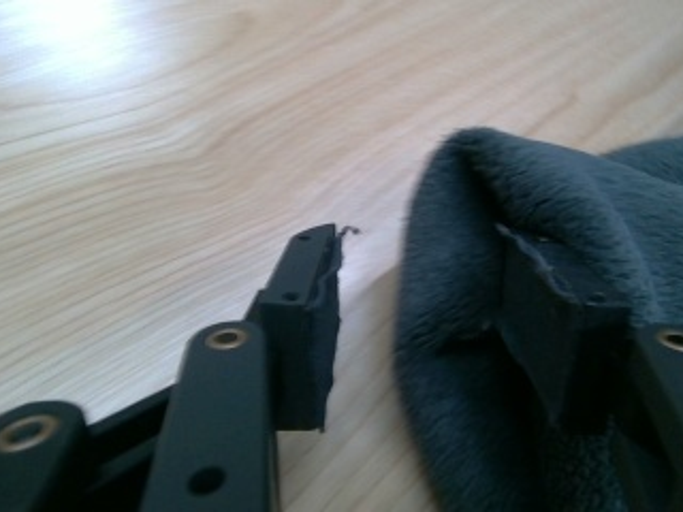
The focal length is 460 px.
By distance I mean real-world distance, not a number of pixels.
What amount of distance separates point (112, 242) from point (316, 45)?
3.98 inches

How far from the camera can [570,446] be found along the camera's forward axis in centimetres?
8.1

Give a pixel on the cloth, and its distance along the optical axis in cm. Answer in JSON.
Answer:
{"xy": [583, 214], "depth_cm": 8.6}

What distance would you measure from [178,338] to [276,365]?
0.161 ft

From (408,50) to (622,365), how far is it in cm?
14.9

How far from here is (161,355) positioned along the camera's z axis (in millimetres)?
113

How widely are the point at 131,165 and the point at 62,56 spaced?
0.047 metres

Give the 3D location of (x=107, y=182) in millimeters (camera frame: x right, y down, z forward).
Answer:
(-64, -20, 132)

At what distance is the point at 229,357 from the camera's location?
0.067 metres

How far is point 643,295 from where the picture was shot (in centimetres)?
8.1

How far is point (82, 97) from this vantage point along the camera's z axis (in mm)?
144

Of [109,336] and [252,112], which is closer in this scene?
[109,336]

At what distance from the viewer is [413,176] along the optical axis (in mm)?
151

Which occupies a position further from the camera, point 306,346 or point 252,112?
point 252,112

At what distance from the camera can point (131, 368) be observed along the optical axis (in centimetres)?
11.1

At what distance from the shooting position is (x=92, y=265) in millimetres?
121

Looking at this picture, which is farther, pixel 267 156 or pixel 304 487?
pixel 267 156

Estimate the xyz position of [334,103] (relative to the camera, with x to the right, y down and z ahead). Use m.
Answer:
(-0.002, -0.052, 0.160)
